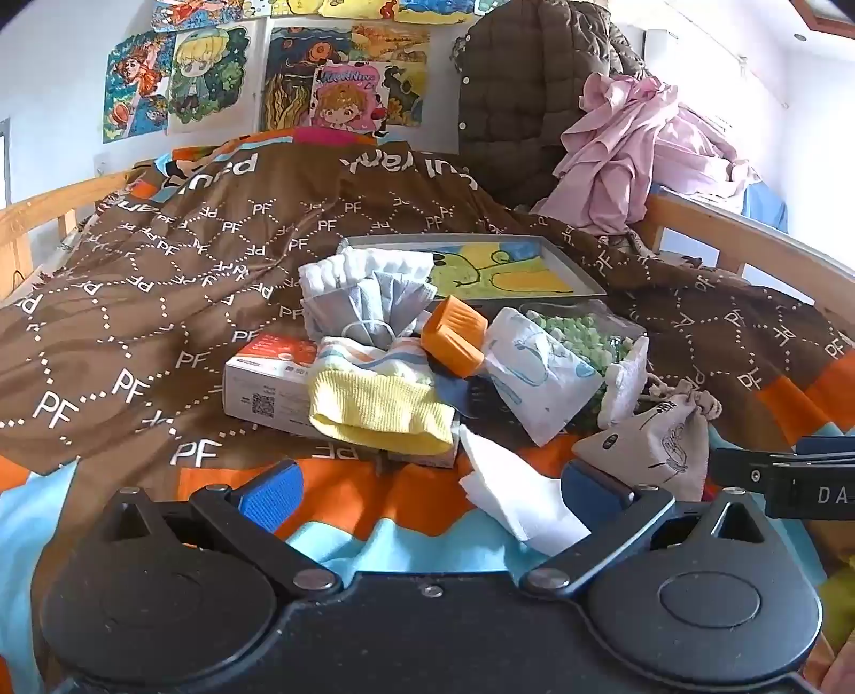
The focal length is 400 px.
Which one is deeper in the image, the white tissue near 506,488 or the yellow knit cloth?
The yellow knit cloth.
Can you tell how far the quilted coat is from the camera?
~77.0 centimetres.
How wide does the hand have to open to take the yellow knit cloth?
~5.0 centimetres.
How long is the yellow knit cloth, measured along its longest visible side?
~9.7 centimetres.
